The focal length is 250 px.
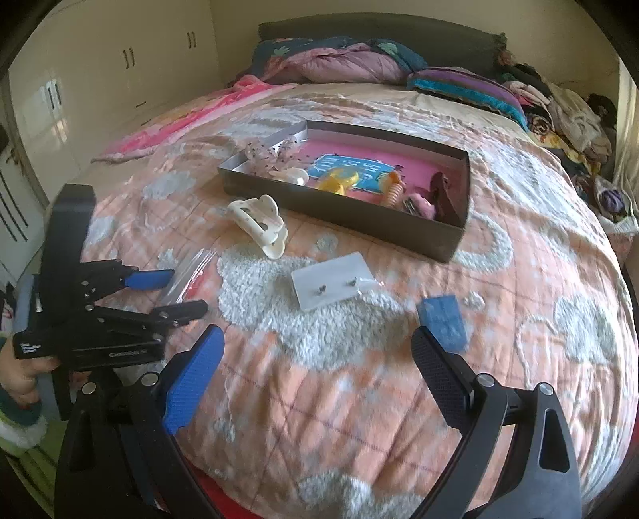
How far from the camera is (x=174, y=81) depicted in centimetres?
165.1

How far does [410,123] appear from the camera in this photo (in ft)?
1.643

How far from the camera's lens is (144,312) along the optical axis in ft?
0.653

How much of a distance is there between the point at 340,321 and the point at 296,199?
134 mm

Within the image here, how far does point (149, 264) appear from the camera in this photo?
236mm

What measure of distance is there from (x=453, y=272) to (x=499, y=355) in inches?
3.43

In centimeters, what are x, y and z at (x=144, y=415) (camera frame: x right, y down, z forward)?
(-5.3, 4.7, 5.0)

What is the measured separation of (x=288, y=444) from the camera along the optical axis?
12.9 centimetres

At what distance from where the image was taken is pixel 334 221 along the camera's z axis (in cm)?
24.7

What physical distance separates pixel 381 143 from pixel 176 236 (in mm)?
342

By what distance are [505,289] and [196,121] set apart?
906 mm

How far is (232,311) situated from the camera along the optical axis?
0.194 m

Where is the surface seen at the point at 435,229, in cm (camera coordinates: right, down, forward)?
(10.0, -2.8, 19.0)

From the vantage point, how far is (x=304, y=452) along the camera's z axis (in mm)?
125

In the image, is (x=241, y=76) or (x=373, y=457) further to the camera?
(x=241, y=76)

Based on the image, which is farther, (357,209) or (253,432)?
(357,209)

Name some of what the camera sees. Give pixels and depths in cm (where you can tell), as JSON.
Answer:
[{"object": "dark open box", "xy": [455, 236], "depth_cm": 18.3}, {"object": "small blue card", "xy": [443, 321], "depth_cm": 15.0}, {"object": "clear bag", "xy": [183, 279]}]

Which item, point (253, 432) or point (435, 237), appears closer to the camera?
point (253, 432)
